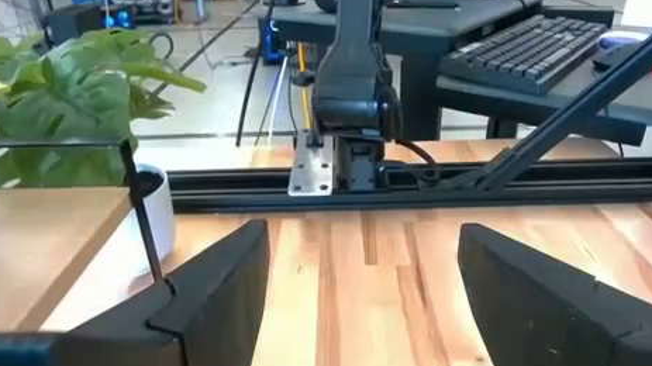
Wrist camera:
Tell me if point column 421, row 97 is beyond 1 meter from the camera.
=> No
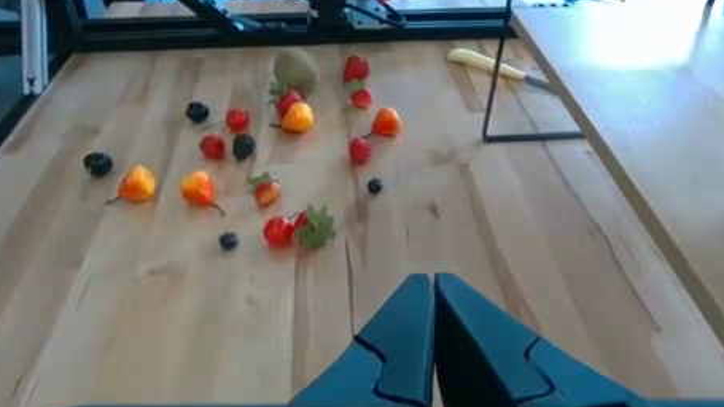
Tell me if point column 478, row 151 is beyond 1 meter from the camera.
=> No
